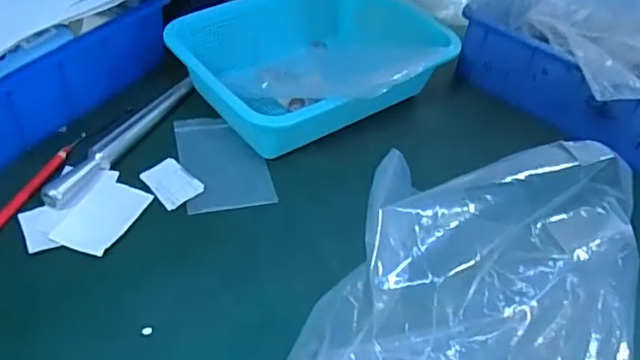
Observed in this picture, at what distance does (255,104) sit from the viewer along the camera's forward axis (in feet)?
1.989

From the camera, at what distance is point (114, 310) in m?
0.427

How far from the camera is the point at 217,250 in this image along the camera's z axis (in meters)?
0.474

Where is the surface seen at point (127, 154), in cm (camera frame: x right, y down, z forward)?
(-18.1, -2.4, 53.4)

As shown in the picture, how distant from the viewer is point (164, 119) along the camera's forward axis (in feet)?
1.865

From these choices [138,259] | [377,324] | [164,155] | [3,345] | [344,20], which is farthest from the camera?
[344,20]

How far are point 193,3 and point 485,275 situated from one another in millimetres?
505

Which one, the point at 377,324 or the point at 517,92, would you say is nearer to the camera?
the point at 377,324

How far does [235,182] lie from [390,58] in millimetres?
228

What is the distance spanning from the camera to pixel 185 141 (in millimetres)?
554

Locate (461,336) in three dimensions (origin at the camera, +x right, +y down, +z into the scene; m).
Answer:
(0.087, 0.097, 0.360)

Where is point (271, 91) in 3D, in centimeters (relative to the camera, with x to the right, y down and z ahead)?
(-5.2, -9.5, 61.1)

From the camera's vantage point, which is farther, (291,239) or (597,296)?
(291,239)

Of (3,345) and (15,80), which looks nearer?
(3,345)

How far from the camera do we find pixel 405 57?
61.6cm

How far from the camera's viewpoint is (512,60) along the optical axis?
0.629m

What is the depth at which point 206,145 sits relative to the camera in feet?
1.819

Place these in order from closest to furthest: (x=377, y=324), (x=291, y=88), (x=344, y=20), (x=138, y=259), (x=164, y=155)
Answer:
(x=377, y=324) → (x=138, y=259) → (x=164, y=155) → (x=291, y=88) → (x=344, y=20)

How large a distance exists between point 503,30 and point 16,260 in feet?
1.697

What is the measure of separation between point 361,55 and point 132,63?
25.0 centimetres

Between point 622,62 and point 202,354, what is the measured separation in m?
0.468

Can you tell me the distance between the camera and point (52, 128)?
1.751ft

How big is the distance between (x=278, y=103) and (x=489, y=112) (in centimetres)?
23.6
